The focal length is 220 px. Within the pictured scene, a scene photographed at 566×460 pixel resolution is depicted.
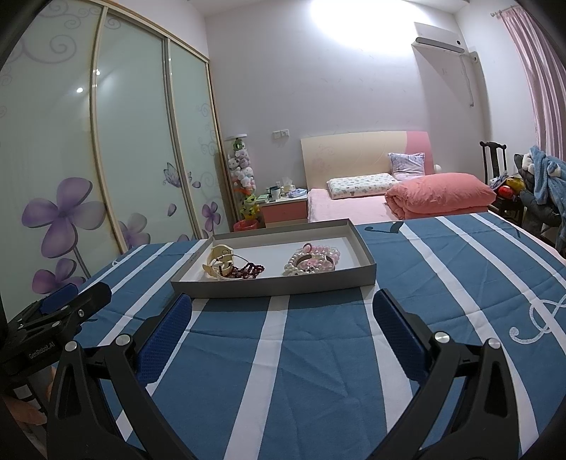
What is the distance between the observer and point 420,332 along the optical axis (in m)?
0.07

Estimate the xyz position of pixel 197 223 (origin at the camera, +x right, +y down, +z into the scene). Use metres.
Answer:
(-0.705, -0.051, 1.709)

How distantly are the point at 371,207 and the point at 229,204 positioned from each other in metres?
1.56

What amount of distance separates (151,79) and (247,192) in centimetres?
149.0

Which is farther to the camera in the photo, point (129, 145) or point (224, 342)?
point (129, 145)

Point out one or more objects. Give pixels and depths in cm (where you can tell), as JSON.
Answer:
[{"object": "dark red bead string", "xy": [246, 271]}, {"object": "shallow grey tray", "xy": [276, 287], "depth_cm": 30.5}, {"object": "cream hair clip", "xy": [218, 260], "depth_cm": 39.1}]

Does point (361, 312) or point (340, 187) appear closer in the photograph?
point (361, 312)

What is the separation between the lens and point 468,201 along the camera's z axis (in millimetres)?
936

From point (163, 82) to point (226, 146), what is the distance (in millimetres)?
1060

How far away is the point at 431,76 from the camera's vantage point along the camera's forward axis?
1642 mm

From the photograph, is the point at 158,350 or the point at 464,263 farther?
the point at 464,263

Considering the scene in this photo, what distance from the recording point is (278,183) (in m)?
2.38

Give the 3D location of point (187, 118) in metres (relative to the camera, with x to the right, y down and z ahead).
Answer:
(-0.842, -0.982, 1.624)

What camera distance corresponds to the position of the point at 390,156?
1.98m

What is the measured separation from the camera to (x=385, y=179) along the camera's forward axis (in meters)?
1.86

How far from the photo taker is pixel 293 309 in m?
0.28

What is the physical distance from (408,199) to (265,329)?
3.686ft

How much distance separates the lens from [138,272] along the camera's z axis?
1.489ft
